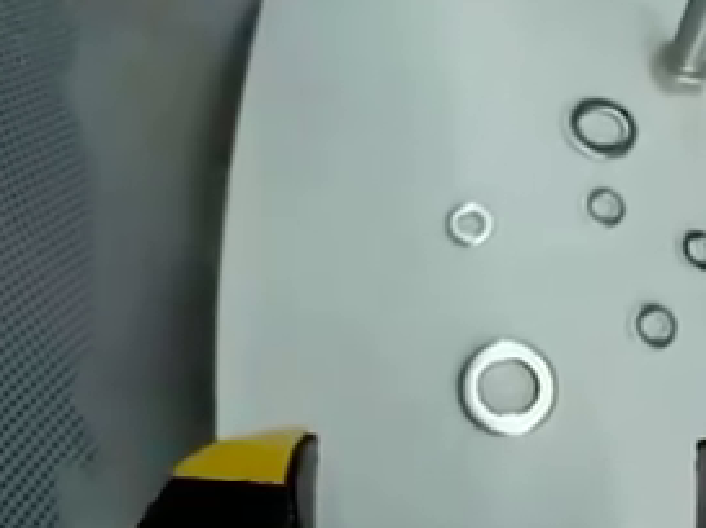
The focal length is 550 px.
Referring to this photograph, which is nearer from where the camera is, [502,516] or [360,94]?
[502,516]

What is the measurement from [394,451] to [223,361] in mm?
78

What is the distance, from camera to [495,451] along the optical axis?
0.608 ft

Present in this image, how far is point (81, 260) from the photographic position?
0.650 ft

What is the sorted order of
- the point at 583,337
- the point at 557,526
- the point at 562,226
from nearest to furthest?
the point at 557,526 → the point at 583,337 → the point at 562,226

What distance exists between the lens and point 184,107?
0.866ft

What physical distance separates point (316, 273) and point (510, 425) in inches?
3.88

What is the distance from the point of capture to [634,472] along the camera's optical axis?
0.170 metres

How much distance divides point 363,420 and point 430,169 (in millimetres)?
112

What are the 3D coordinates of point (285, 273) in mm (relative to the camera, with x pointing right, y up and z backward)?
(-29, -4, -231)

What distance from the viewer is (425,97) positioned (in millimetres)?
257

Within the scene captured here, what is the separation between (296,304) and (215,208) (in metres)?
0.079

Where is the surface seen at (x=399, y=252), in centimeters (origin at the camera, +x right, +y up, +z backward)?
(1.9, 0.5, -22.5)

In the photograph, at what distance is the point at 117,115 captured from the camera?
0.720 ft

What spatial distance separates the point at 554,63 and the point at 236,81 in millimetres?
178

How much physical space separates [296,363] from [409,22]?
192 millimetres

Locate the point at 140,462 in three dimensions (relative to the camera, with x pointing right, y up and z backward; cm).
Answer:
(-9.3, -8.3, -21.0)

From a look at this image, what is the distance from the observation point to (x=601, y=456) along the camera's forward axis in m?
0.176

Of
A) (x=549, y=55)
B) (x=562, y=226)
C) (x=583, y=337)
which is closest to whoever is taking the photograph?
(x=583, y=337)

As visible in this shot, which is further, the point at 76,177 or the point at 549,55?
the point at 549,55

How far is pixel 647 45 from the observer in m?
0.249

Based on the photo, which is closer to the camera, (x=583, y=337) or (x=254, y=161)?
(x=583, y=337)

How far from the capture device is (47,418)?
0.566 ft
